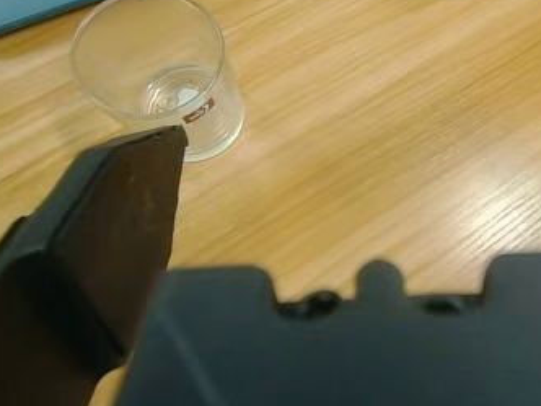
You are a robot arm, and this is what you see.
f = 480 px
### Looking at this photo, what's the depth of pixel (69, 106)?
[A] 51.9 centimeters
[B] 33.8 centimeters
[B]

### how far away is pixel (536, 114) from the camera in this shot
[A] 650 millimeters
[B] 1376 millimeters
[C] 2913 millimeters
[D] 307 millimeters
[D]

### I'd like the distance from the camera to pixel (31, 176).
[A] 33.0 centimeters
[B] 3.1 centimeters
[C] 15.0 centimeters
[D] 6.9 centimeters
[A]

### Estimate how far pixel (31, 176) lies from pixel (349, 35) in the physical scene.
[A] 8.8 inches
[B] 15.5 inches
[A]

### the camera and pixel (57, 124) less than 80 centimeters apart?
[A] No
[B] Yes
[B]

